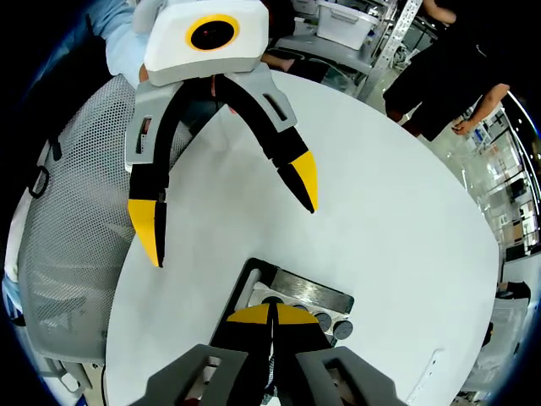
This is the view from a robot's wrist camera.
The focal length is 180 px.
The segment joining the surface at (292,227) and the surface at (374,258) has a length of 12.3 centimetres.
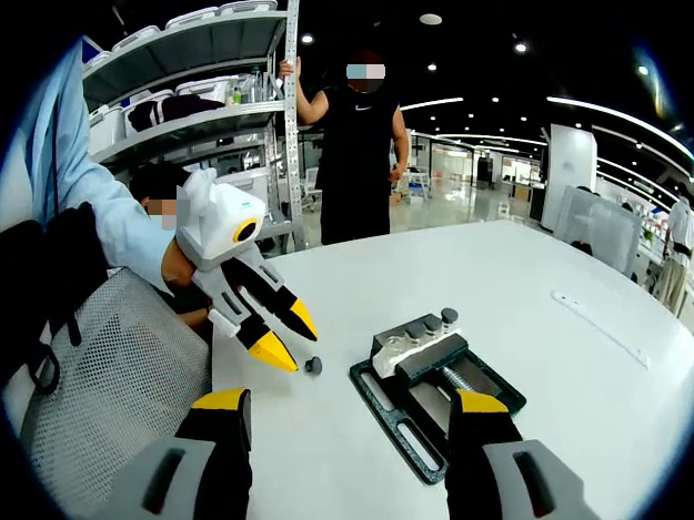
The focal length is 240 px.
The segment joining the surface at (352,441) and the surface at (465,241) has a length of 58.5 centimetres.
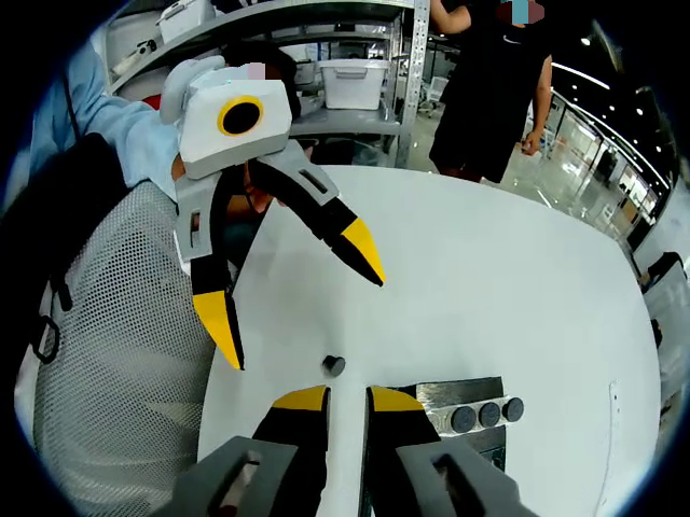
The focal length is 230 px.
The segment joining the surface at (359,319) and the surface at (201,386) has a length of 20.0 centimetres.
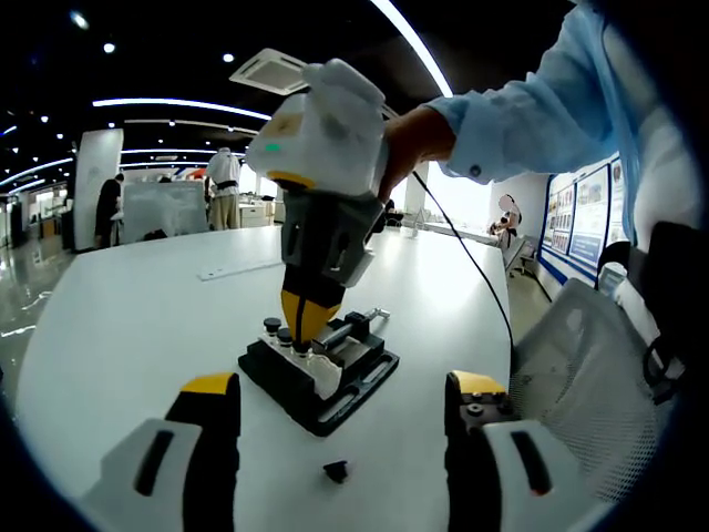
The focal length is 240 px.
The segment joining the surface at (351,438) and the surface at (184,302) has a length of 36.9 centimetres.
